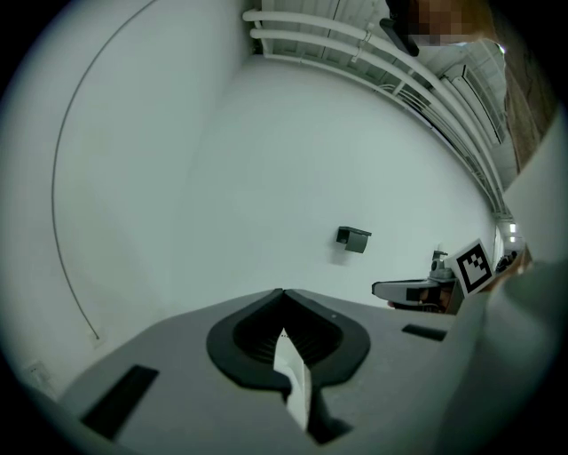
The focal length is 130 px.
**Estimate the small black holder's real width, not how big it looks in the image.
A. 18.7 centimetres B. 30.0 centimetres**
A

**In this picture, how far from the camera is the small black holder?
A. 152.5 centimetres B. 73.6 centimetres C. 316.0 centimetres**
B

